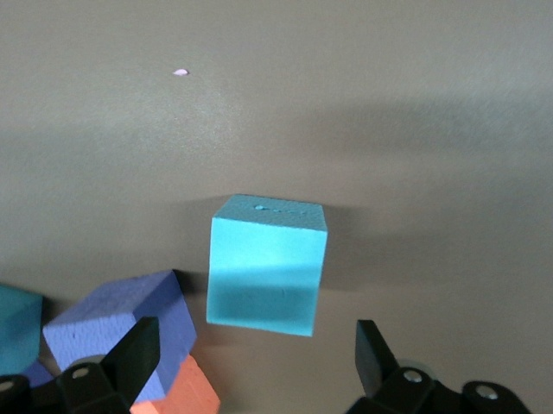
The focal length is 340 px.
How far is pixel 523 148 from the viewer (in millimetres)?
208

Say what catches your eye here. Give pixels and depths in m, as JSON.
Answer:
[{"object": "purple block", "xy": [121, 324], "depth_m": 0.191}, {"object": "light blue block", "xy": [265, 263], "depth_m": 0.176}]

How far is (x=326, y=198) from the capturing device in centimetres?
22.4

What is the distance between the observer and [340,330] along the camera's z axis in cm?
24.7

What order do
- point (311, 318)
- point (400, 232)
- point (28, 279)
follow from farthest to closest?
point (28, 279) → point (400, 232) → point (311, 318)

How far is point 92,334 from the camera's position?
0.19m

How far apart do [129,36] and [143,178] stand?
0.291 feet

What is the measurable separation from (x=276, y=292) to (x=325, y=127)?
107 millimetres

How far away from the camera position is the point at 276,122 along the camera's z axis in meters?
0.21

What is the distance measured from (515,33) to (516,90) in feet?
0.10

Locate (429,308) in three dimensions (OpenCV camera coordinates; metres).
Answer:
(0.107, 0.070, 0.238)

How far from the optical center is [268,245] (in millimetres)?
173

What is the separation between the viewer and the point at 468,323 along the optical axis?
23.9 centimetres

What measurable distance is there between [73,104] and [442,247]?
0.27 m

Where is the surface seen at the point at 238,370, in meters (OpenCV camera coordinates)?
(-0.032, 0.126, 0.263)

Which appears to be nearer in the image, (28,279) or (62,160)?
(62,160)

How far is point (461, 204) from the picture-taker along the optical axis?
219mm

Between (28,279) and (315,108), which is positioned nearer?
(315,108)
